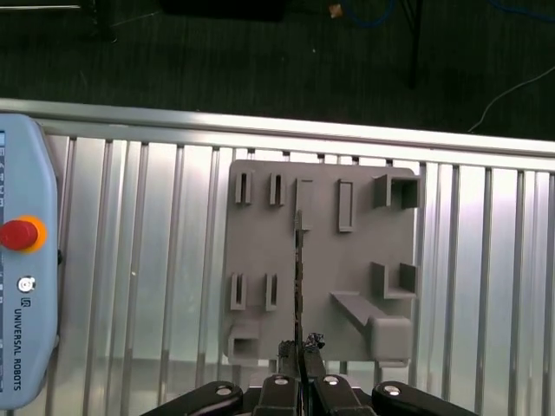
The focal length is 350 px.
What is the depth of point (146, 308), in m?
0.374
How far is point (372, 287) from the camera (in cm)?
37.6
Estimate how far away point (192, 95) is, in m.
1.184
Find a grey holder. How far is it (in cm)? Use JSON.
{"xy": [361, 283], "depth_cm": 37.8}
